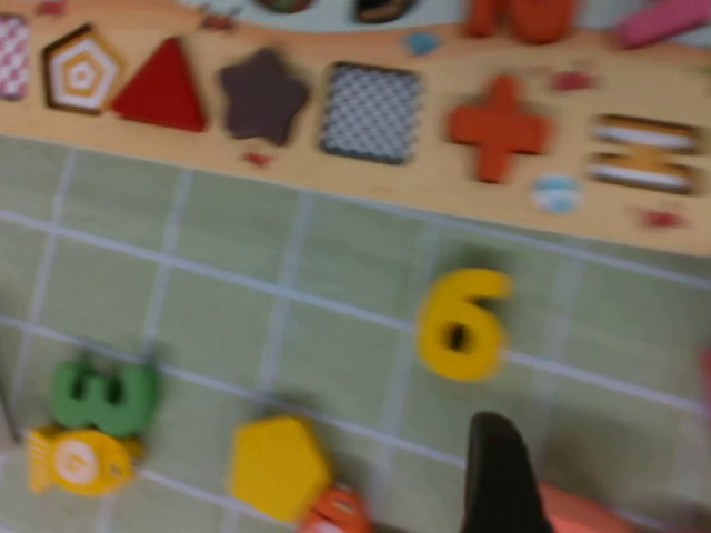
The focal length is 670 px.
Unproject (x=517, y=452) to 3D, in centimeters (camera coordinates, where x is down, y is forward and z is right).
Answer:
(2.5, 9.6, 2.4)

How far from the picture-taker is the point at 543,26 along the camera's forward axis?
0.826 feet

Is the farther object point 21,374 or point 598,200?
point 21,374

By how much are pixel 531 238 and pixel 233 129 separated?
122 mm

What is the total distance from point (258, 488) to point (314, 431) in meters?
0.030

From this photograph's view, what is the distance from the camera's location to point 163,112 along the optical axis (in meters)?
0.261

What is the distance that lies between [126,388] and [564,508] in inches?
6.73

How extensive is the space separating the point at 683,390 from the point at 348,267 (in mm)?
130

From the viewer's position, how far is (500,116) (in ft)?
0.829

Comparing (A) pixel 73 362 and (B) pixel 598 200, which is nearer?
(B) pixel 598 200

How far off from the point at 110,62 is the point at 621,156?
0.200 m

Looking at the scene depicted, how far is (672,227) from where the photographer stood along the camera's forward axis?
9.67 inches

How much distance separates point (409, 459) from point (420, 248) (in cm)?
8.1

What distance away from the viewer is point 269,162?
0.273 m

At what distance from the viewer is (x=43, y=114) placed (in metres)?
0.274

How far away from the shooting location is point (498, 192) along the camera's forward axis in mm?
258

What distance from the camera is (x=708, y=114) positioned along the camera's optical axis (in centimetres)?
24.6

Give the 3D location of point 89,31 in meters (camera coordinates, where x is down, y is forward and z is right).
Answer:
(-0.097, 0.270, -0.102)

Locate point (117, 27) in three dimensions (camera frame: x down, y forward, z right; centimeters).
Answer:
(-9.8, 26.8, -9.1)

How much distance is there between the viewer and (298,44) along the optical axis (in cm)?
26.9

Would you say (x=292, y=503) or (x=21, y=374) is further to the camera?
(x=21, y=374)
